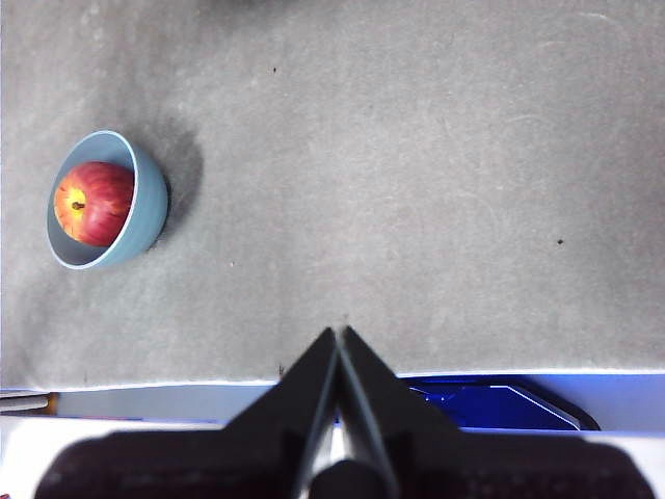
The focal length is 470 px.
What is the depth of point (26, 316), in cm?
50.1
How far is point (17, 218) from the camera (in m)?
0.543
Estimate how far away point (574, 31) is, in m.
0.292
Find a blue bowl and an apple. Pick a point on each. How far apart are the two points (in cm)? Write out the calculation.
Blue bowl: at (107, 146), depth ~ 41.4 cm
Apple: at (94, 194), depth ~ 37.8 cm
Gap in the image plane ~ 4.8 cm
Depth gap = 41.4 - 37.8 = 3.6 cm
Total distance = sqrt(gap in the image plane**2 + depth gap**2) = sqrt(4.8**2 + 3.6**2) = 6.0 cm
